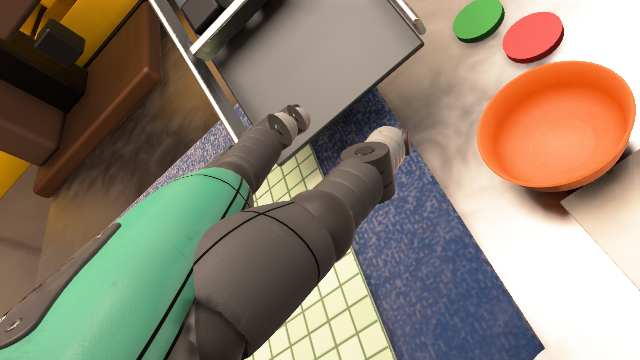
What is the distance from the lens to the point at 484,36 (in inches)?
18.41

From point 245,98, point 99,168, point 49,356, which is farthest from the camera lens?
point 99,168

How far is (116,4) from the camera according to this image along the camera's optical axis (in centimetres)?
121.5

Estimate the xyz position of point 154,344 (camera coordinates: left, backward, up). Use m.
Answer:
(0.029, -0.079, -0.029)

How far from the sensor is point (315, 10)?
1.575 ft

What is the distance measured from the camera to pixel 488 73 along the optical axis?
448 millimetres

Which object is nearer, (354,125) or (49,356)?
(49,356)

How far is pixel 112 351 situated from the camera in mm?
74

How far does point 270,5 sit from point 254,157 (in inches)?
15.77

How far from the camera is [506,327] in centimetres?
32.6

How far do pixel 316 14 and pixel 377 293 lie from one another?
0.298m

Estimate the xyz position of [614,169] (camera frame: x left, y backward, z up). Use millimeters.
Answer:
(-221, -333, 8)

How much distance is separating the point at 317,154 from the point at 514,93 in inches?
9.45

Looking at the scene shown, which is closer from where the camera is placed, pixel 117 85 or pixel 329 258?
pixel 329 258

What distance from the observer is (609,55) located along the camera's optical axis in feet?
1.237

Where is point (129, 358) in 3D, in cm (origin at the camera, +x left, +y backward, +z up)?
(3.2, -7.5, -3.0)

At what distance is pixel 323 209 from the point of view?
12.1 cm

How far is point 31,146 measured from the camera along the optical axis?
3.569 feet

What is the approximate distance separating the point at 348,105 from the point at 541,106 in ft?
0.588

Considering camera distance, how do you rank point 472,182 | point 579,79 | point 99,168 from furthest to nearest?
point 99,168, point 472,182, point 579,79

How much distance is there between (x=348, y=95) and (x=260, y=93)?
10.8cm

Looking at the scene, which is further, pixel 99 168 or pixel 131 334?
pixel 99 168

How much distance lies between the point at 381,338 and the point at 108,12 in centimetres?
121.5
